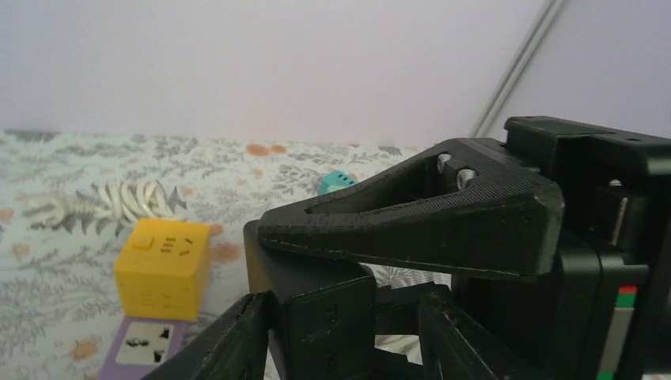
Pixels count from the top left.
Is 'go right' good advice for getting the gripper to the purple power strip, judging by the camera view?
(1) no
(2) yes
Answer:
1
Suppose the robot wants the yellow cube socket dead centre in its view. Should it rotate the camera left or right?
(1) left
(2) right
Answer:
1
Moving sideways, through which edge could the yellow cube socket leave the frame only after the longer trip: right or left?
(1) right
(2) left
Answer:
1
